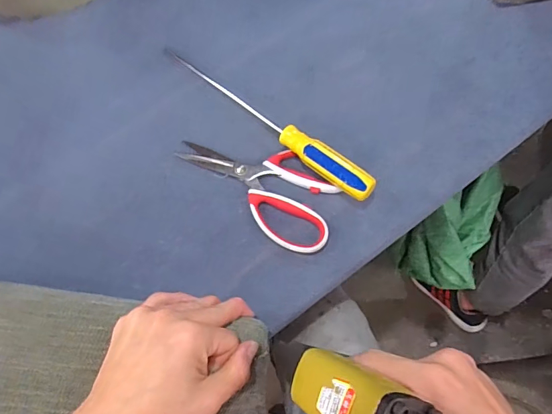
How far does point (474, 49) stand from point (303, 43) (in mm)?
217

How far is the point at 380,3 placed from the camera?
1.926 feet

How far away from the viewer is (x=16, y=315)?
35.0cm

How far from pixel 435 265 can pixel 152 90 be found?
0.526 meters

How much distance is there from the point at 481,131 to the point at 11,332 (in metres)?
0.508

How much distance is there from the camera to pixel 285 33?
1.858 feet

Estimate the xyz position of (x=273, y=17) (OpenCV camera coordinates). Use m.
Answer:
(-0.003, -0.253, 0.576)

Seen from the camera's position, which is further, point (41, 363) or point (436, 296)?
point (436, 296)

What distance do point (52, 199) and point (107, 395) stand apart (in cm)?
25.1

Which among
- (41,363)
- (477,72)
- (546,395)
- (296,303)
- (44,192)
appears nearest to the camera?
(41,363)

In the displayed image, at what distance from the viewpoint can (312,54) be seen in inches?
21.74

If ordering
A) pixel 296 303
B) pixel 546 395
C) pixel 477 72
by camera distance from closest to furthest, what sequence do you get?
pixel 296 303 < pixel 477 72 < pixel 546 395

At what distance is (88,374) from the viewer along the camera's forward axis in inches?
13.28

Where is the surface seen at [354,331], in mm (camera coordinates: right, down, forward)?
(90, 143, 496)

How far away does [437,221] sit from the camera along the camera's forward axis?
635 millimetres

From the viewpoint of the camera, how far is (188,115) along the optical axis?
50.2 centimetres

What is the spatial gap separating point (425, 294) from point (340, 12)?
80.3cm

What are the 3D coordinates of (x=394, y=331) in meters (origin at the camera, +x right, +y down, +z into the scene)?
(0.310, 0.327, 1.134)

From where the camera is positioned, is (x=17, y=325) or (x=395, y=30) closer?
(x=17, y=325)

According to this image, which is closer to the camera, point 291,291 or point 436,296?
point 291,291

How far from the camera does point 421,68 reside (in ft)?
1.739

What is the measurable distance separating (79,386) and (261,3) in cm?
50.1

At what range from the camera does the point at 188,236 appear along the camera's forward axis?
17.77 inches
